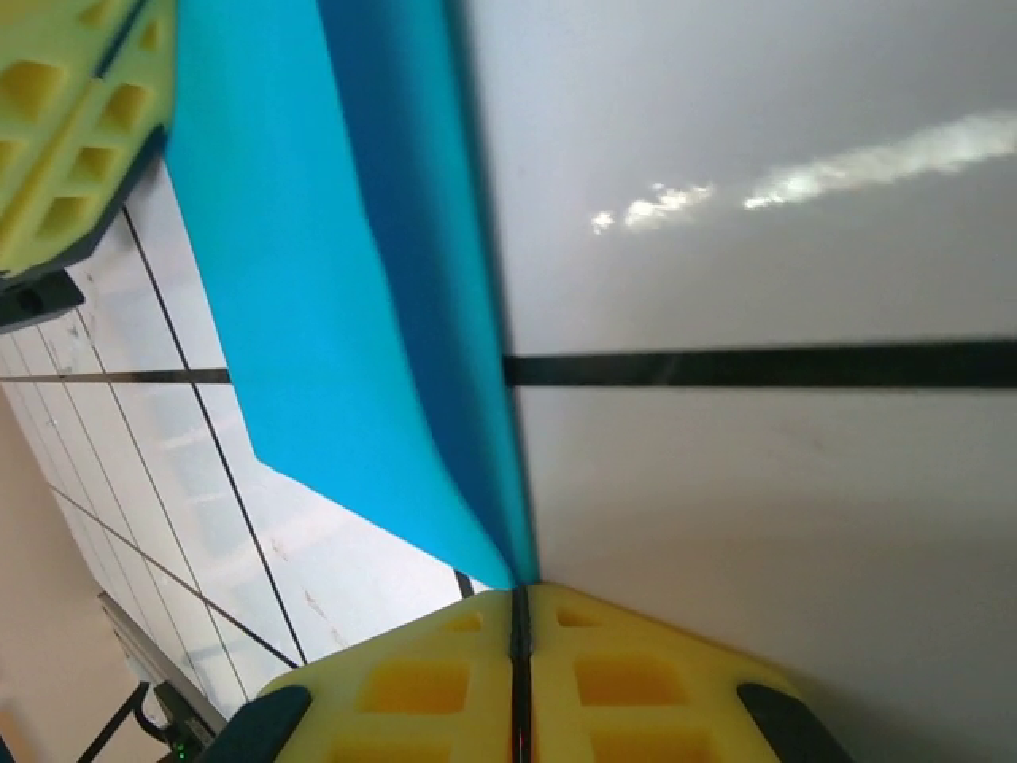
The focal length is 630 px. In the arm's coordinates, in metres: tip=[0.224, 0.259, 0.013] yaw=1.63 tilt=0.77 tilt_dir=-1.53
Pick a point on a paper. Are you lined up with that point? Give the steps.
Paper: at (366, 320)
Going straight down, the gripper lands at: (537, 607)
Error right in the picture ≈ -0.032 m
Error up in the picture ≈ 0.040 m
Picture right, in the arm's axes = (cos(yaw), sin(yaw)) = (cos(1.63), sin(1.63)) = (-0.059, 0.998)
Picture up, in the arm's axes = (-sin(yaw), cos(yaw)) = (-0.998, -0.059)
Move = error right * picture right + error up * picture up = -0.032 * (-0.059, 0.998) + 0.040 * (-0.998, -0.059) = (-0.038, -0.034) m
Goal = tip + move = (0.224, 0.259) + (-0.038, -0.034) = (0.186, 0.225) m
Length of the move = sqrt((-0.038)^2 + (-0.034)^2) = 0.051 m
Lined up (within 0.02 m)? 0.051 >= 0.02, so no
